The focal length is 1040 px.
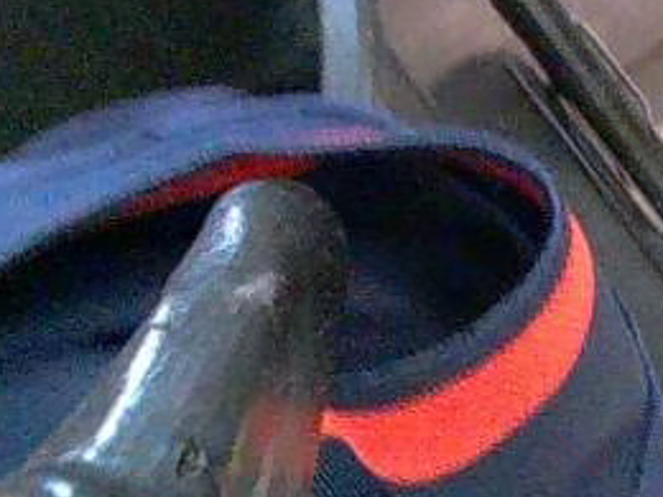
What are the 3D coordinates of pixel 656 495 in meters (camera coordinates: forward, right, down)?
(0.169, 0.053, 0.040)

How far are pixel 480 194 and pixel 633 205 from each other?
0.315 m

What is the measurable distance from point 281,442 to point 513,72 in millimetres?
432

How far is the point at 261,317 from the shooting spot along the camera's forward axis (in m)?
0.080

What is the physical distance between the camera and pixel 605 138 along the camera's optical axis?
16.73 inches

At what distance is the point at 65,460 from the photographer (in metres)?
0.066

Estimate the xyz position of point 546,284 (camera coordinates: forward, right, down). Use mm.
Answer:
(128, 27, 4)

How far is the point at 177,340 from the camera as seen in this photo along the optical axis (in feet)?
0.245

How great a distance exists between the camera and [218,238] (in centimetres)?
9.0

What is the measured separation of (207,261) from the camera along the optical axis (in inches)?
3.36

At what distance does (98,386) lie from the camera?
7.3cm

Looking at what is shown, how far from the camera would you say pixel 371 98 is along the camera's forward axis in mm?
174

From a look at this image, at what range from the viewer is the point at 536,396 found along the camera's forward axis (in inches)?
5.29

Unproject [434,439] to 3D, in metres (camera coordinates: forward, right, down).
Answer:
(0.130, 0.013, 0.023)

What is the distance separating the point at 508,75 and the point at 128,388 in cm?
44.6
